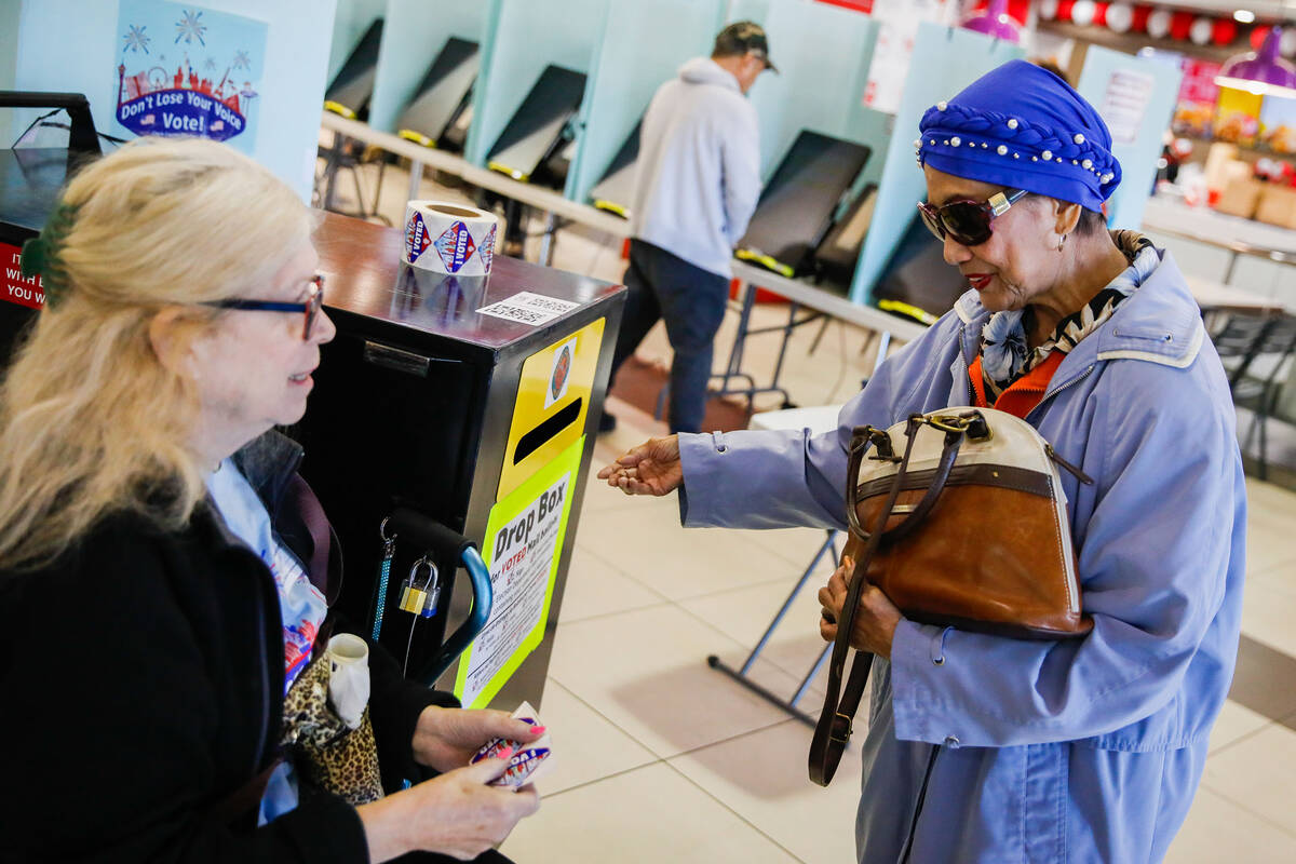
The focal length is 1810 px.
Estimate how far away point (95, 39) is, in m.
2.746
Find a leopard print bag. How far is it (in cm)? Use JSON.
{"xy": [329, 739], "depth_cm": 215.2}
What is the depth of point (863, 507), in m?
2.388
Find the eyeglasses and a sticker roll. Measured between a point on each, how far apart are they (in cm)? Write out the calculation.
Eyeglasses: at (283, 307), depth ≈ 200.0 cm
Sticker roll: at (449, 239), depth ≈ 266.8 cm
Difference across the image ≈ 18.5 cm
Depth difference = 266.8 − 200.0 = 66.8 cm
Straight-line distance = √(difference across the image² + depth difference²) = √(18.5² + 66.8²) = 69.3 cm
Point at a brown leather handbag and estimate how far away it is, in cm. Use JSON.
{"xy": [953, 543], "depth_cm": 224.0}
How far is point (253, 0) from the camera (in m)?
2.997
